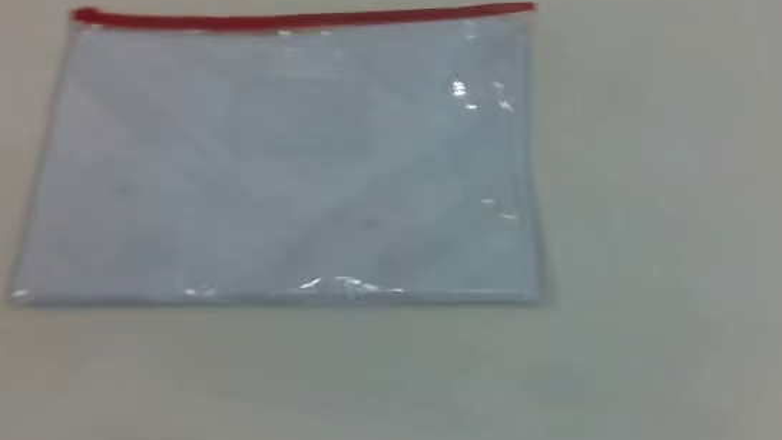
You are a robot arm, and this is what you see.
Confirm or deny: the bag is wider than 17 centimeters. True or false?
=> true
